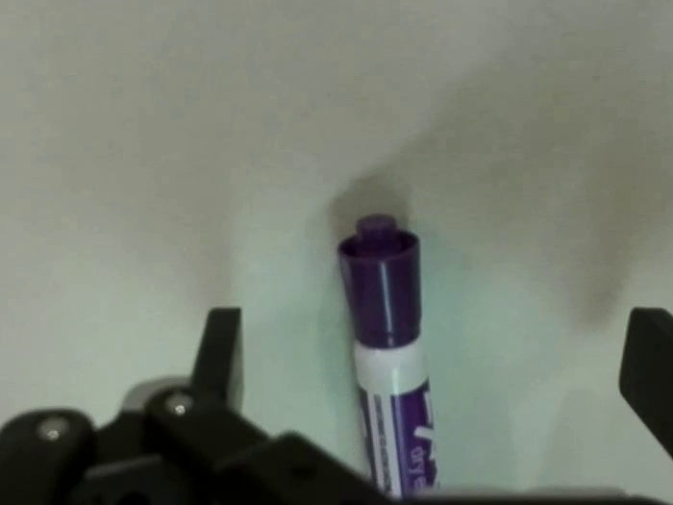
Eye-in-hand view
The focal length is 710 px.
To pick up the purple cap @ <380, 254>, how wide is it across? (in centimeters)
1.6 centimeters
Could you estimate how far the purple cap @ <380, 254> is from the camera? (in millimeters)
152 millimeters
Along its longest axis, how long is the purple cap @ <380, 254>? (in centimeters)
3.0 centimeters
